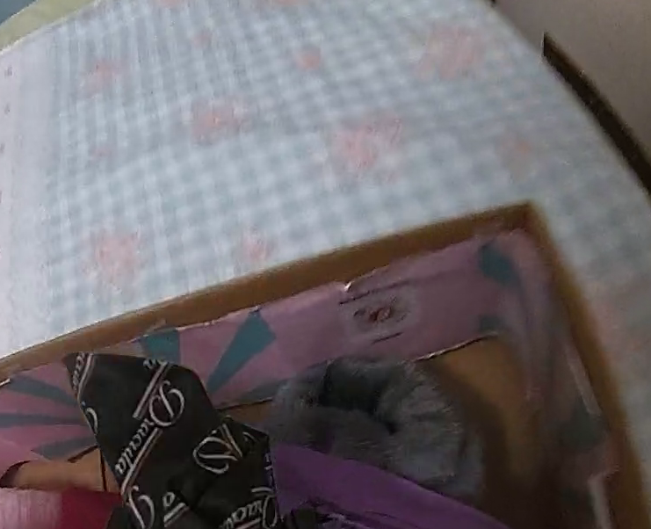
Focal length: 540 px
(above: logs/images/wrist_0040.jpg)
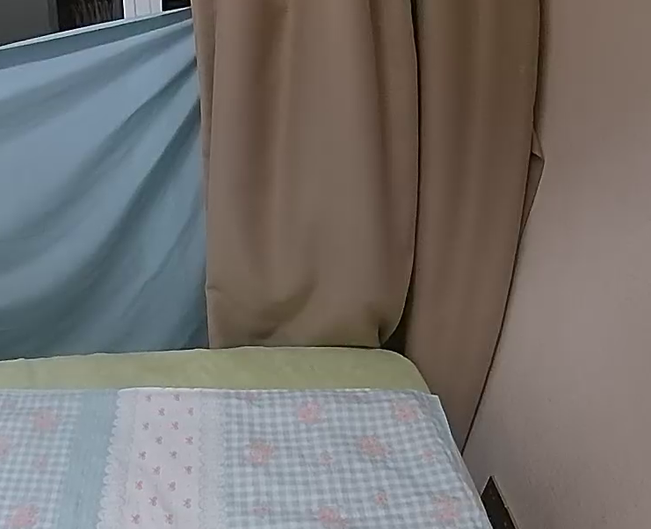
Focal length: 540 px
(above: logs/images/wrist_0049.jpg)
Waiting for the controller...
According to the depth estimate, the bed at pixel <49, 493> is 60 cm from the camera.
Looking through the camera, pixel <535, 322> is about 84 cm away.
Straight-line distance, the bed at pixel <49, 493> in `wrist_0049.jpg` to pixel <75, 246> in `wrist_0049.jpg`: 54 cm.
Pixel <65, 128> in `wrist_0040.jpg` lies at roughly 38 cm from the camera.
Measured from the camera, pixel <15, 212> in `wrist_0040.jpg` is 35 cm away.
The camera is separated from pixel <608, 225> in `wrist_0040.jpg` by 25 cm.
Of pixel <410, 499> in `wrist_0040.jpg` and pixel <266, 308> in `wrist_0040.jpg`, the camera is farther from pixel <266, 308> in `wrist_0040.jpg`.
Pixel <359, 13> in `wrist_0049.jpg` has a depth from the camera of 71 cm.
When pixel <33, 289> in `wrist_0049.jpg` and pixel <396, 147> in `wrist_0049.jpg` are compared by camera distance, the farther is pixel <33, 289> in `wrist_0049.jpg`.
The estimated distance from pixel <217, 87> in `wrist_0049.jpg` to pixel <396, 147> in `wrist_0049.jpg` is 28 cm.
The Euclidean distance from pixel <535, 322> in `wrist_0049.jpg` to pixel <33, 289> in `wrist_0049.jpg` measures 96 cm.
